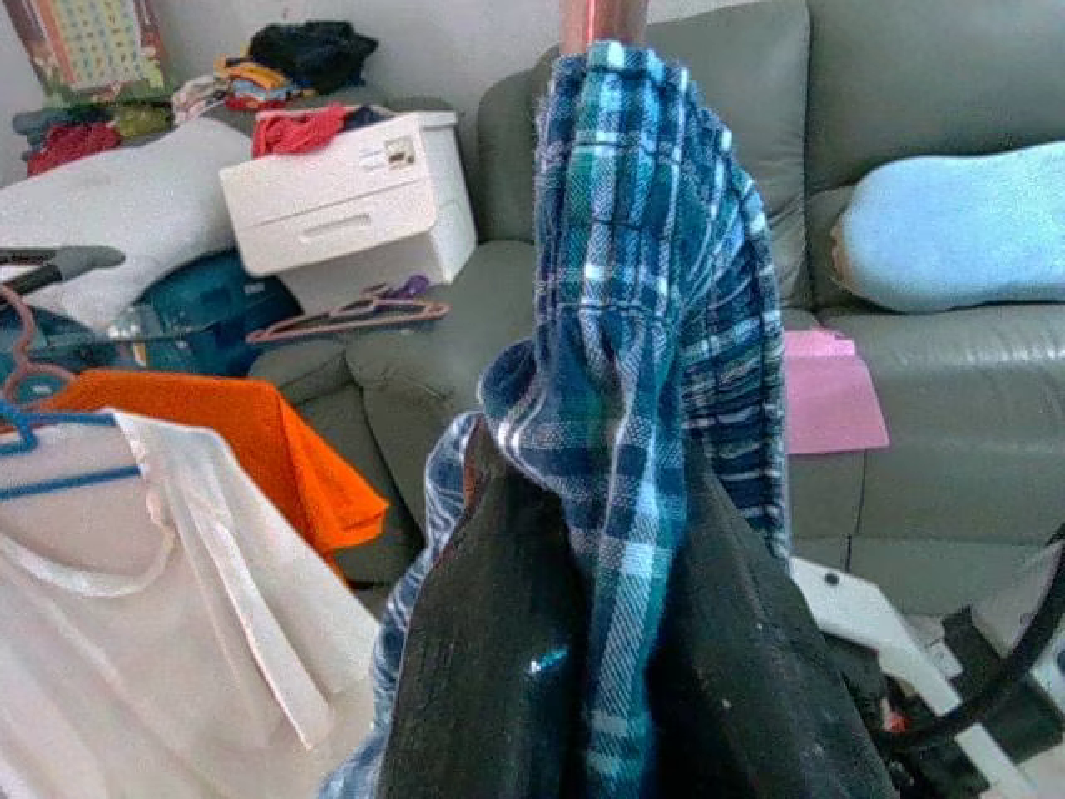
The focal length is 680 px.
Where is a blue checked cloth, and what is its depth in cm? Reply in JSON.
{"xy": [653, 358], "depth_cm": 6.6}
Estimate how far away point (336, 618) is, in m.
0.726
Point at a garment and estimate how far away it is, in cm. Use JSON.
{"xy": [283, 133], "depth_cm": 115.7}
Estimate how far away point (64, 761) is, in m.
0.653
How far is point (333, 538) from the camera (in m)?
0.723
